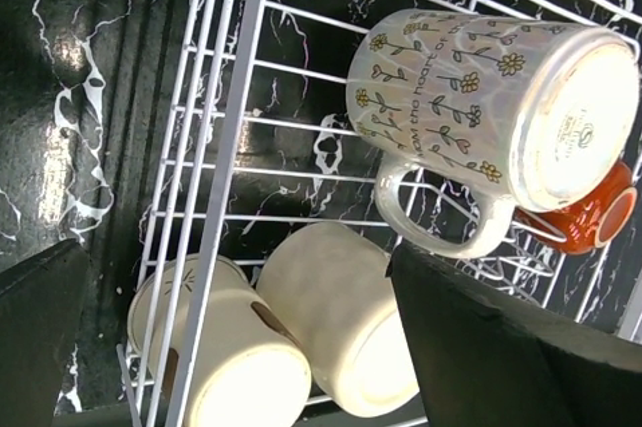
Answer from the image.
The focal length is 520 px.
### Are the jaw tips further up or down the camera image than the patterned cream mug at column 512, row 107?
down

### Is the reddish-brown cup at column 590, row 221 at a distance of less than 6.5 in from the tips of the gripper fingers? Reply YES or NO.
NO

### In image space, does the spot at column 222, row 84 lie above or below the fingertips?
above

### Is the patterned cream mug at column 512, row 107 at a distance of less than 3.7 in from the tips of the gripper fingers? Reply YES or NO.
NO

